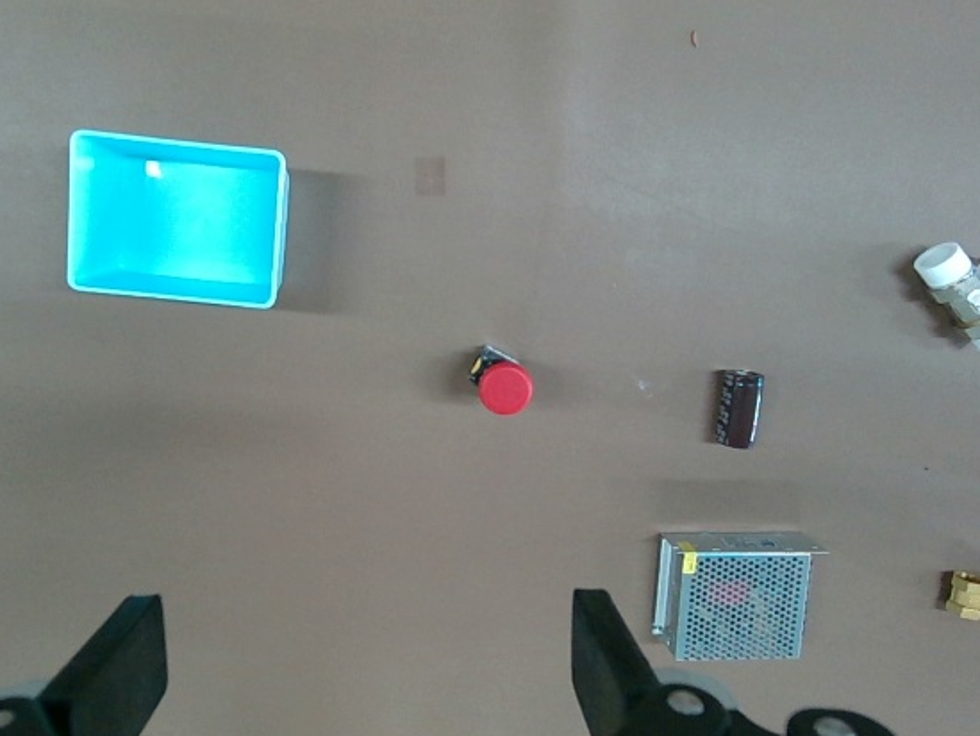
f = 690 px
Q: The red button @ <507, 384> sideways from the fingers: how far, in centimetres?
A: Right: 7.6 centimetres
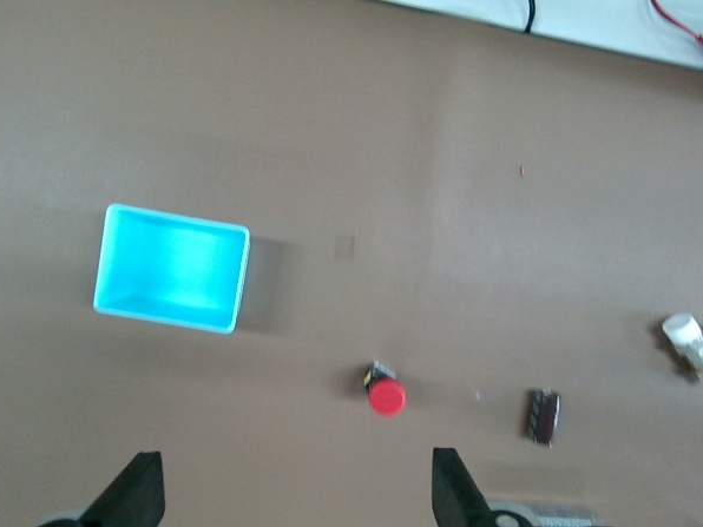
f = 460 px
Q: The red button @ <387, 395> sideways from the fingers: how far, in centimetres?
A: Right: 7.1 centimetres
